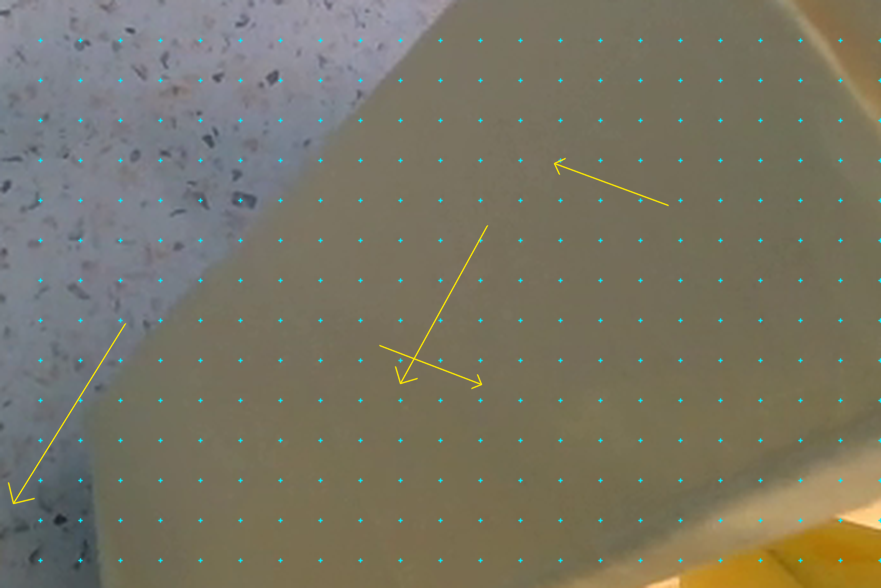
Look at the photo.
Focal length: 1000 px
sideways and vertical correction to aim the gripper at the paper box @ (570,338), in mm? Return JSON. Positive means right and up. {"right_mm": 16, "up_mm": 33}
